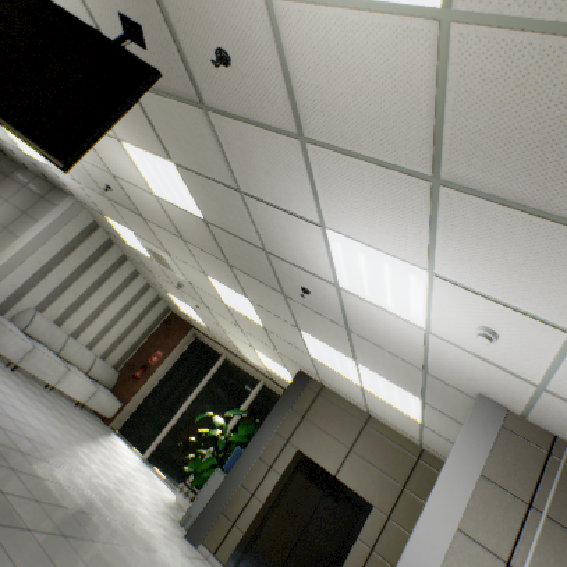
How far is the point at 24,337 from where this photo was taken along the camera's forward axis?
30.5 ft

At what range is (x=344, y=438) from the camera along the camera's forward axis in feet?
26.6

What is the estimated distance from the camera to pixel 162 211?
6452mm

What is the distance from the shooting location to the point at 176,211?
6058 mm

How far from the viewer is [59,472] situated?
6.02m

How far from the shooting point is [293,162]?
3.35 metres

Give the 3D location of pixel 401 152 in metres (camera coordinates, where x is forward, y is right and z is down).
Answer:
(2.56, 0.71, -0.79)

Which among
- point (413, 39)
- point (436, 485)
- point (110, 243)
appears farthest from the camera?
point (110, 243)

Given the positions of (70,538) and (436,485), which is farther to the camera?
(70,538)

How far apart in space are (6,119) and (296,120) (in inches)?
70.8

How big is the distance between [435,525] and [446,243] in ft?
8.62

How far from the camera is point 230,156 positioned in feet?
12.8

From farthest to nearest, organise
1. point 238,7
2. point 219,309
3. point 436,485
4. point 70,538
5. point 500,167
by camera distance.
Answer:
point 219,309
point 70,538
point 436,485
point 238,7
point 500,167

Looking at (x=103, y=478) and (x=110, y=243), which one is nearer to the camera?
(x=103, y=478)

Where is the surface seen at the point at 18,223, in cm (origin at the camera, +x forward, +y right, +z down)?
(963, -565, -134)

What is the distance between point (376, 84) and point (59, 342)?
1042cm

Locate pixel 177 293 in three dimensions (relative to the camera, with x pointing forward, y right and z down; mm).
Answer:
(10829, -2512, 164)

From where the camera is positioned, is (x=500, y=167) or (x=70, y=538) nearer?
(x=500, y=167)

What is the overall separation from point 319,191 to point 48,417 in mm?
7093

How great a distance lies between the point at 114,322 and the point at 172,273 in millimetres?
3602

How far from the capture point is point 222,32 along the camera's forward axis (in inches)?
105

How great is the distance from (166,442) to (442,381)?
346 inches

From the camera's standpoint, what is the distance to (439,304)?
12.1ft
